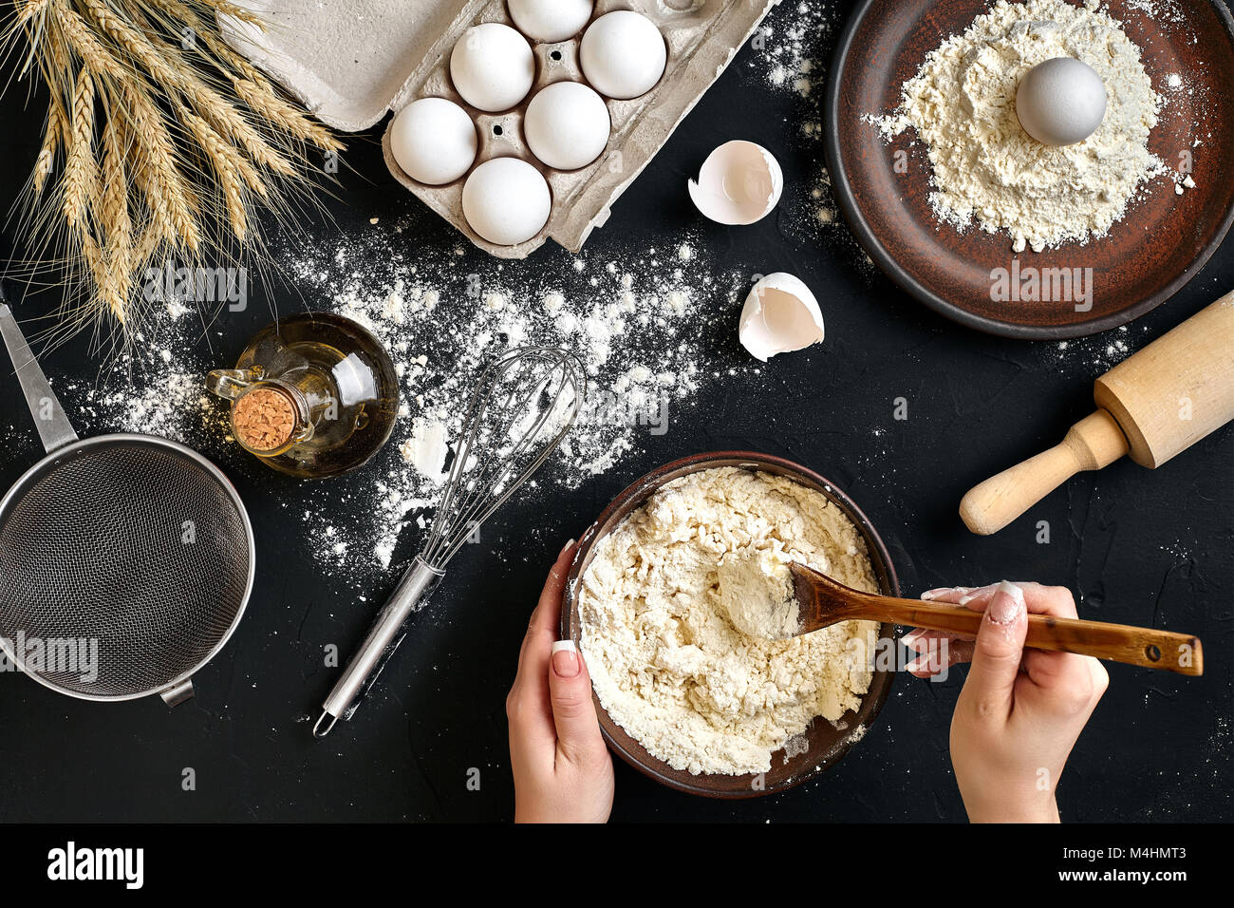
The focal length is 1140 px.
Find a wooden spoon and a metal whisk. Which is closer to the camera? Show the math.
Wooden spoon: pixel (966, 621), depth ≈ 49.6 cm
Metal whisk: pixel (472, 492), depth ≈ 61.8 cm
Comparison: 49.6 < 61.8
Closer to the camera: wooden spoon
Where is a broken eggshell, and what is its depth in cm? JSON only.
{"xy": [738, 183], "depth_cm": 60.2}
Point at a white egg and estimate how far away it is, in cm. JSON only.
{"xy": [506, 200], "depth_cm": 56.0}
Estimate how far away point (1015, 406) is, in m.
0.611
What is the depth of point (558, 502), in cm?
61.3
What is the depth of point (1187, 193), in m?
0.598
